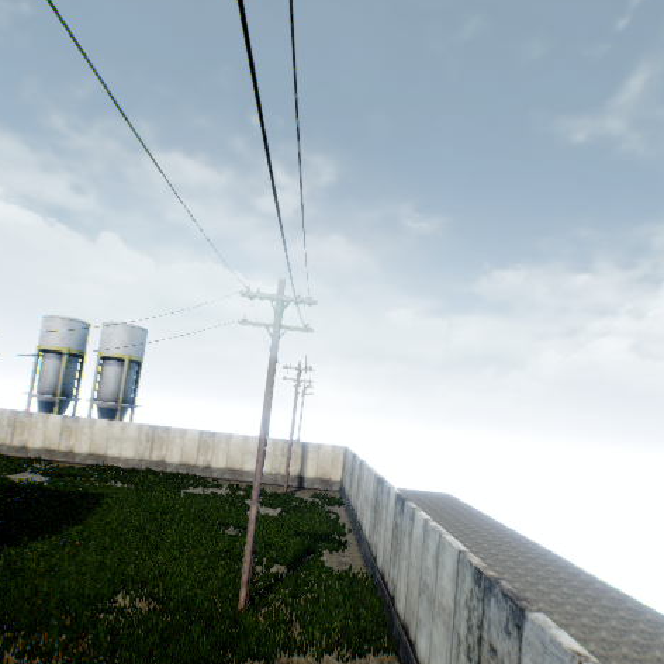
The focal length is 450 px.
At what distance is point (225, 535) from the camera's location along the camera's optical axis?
18.7 metres

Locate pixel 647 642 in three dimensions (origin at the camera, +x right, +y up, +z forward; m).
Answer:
(10.01, -9.91, 13.40)

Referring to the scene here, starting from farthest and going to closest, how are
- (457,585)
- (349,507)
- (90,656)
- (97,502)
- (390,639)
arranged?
(349,507), (97,502), (390,639), (90,656), (457,585)

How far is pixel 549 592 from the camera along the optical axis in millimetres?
16997

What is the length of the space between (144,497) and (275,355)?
16419 mm

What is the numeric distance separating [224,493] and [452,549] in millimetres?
24422

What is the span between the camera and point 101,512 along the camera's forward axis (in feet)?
64.9

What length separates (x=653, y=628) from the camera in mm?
14593

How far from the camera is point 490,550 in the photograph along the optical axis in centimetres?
2252

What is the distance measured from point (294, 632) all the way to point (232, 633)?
1928mm

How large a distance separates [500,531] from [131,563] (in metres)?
22.7

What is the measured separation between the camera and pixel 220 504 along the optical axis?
26003 millimetres

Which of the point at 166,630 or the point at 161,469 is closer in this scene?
the point at 166,630

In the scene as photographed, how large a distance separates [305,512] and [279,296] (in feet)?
52.9

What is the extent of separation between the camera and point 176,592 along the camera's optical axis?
12398 mm

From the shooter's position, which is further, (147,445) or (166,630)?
(147,445)

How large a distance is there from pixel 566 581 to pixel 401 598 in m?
11.9

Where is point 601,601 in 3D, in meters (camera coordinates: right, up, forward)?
(10.53, -10.64, 16.68)

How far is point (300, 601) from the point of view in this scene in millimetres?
12875

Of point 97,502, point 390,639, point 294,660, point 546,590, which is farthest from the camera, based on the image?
point 97,502

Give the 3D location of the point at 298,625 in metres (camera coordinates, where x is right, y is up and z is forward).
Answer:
(-0.94, -8.39, 11.97)

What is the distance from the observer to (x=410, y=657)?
31.5 ft

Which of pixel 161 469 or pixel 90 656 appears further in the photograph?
pixel 161 469
